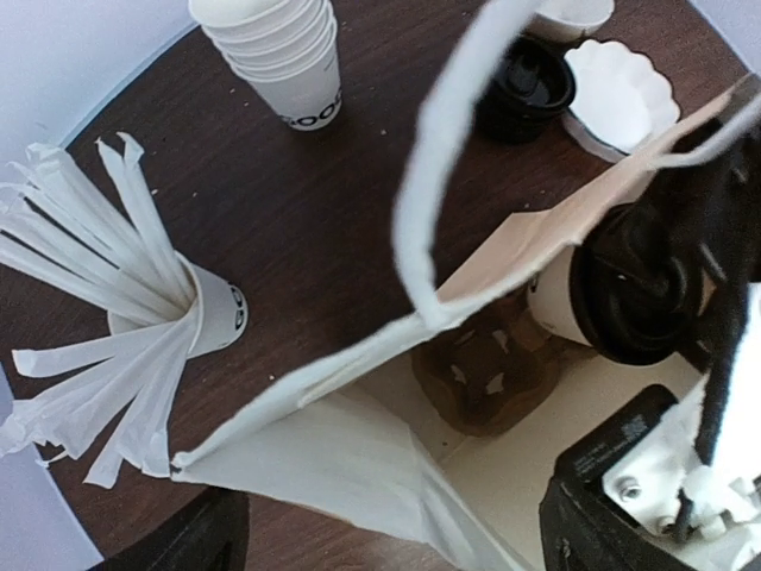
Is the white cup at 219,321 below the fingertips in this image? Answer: no
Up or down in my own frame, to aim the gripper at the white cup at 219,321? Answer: down
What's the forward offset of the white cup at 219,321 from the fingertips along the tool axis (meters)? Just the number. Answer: 0.186
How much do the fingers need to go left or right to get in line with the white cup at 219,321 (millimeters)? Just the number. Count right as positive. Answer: -132
